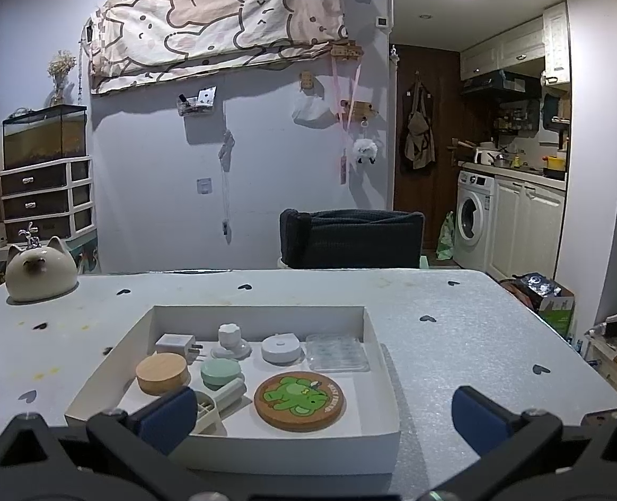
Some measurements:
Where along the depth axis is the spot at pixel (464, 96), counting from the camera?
10.6 ft

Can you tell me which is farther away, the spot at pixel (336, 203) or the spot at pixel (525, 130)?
the spot at pixel (525, 130)

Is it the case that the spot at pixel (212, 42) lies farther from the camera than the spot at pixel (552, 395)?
yes

